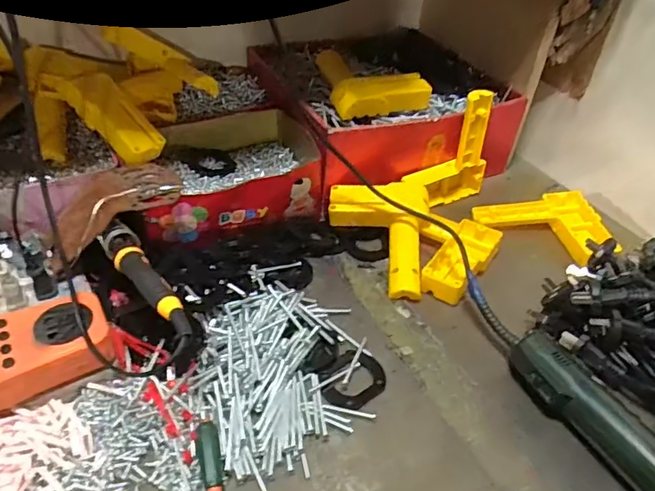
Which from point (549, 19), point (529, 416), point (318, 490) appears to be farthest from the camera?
point (549, 19)

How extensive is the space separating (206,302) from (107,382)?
0.339ft

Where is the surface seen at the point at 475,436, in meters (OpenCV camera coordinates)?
(0.121, 0.155, 0.419)

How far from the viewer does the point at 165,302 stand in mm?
383

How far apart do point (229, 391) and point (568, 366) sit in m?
0.283

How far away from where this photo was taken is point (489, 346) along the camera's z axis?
0.491 m

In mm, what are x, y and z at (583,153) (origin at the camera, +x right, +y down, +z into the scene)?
(345, -124, 693)

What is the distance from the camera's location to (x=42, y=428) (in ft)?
1.242

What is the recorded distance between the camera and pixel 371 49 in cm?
75.5

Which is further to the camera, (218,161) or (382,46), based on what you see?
(382,46)

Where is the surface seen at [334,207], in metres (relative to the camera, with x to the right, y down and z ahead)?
(0.007, -0.043, 0.579)

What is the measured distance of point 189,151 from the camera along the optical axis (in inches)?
24.84

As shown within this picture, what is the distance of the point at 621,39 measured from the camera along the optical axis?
23.57 inches

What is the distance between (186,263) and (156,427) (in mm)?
178

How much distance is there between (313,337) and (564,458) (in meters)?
0.227

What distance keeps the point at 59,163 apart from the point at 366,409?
411mm

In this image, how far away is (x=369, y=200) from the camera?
57.8cm

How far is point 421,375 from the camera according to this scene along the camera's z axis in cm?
45.9

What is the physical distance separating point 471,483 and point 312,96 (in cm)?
46.3

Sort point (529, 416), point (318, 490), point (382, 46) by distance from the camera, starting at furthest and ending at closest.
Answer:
point (382, 46) > point (529, 416) > point (318, 490)

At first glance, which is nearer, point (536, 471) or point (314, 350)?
point (536, 471)

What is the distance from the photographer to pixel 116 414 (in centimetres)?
39.8

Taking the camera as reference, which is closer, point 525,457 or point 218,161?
point 525,457
